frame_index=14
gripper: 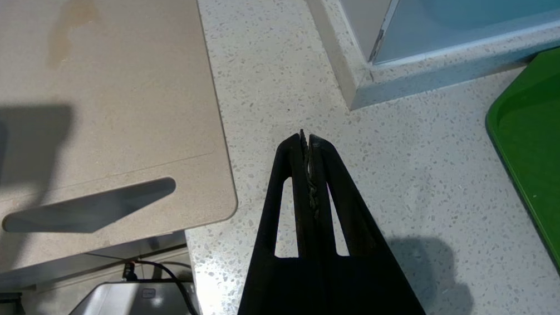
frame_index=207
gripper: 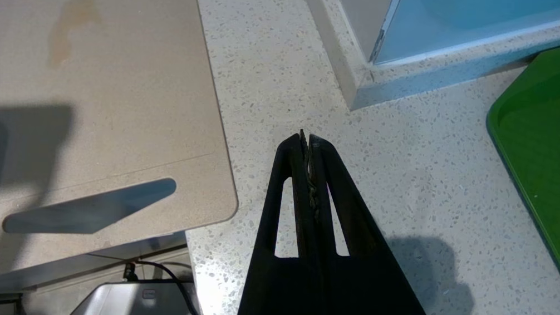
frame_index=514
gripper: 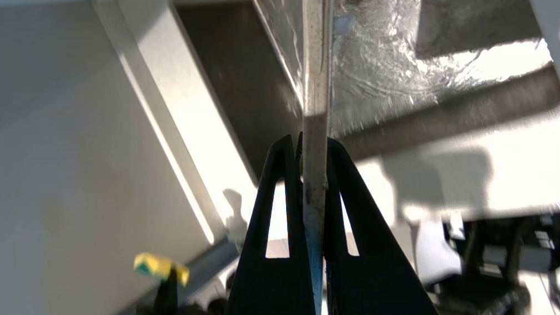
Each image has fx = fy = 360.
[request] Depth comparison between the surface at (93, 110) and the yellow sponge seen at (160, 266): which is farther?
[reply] the surface at (93, 110)
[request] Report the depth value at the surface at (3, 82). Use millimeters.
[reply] around 630 millimetres
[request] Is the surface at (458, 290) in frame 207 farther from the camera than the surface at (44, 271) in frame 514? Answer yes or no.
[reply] no
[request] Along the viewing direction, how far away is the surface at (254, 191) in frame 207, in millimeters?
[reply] around 310 millimetres
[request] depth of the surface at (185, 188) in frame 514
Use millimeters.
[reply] around 798 millimetres
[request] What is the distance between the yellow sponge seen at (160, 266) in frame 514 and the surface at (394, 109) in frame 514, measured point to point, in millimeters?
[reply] around 509 millimetres
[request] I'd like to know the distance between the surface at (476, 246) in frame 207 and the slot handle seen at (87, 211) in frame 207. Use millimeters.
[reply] around 334 millimetres
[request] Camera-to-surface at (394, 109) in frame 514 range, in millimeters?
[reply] around 678 millimetres
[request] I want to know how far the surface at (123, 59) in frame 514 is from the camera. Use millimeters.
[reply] around 773 millimetres
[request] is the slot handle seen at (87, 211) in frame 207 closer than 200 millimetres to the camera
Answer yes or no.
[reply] no
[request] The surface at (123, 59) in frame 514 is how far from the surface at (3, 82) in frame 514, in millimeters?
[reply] around 229 millimetres
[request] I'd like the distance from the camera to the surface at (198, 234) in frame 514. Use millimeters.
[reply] around 805 millimetres
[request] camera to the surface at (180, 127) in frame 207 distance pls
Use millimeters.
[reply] around 331 millimetres
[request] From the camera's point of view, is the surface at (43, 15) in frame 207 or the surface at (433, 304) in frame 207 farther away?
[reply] the surface at (43, 15) in frame 207
